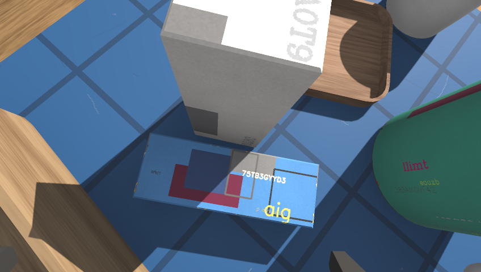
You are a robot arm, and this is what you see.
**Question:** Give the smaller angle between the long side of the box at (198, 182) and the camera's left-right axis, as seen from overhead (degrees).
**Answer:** approximately 10°

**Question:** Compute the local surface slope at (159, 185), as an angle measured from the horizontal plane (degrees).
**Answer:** approximately 0°

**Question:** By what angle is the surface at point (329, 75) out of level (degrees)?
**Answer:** approximately 0°

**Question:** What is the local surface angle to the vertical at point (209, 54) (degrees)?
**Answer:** approximately 0°

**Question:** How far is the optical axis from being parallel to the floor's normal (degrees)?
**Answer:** approximately 14°

